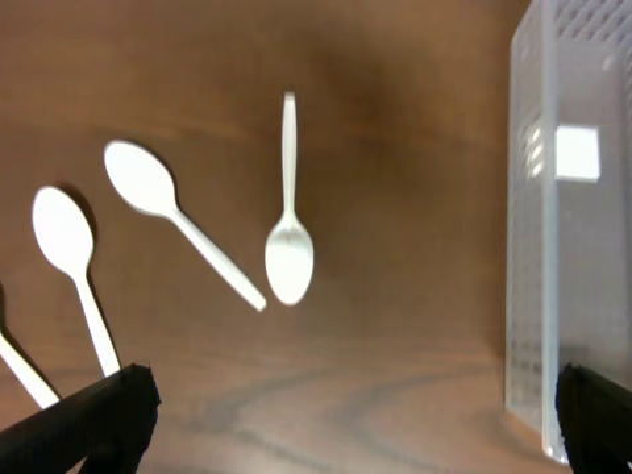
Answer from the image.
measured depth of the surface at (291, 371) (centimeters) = 32
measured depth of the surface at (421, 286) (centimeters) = 33
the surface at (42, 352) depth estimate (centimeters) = 33
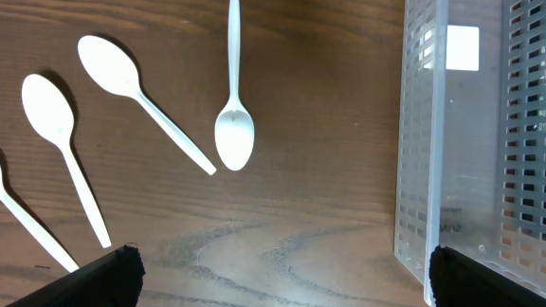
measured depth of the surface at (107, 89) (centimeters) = 29
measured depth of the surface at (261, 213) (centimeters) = 30
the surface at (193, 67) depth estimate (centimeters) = 30
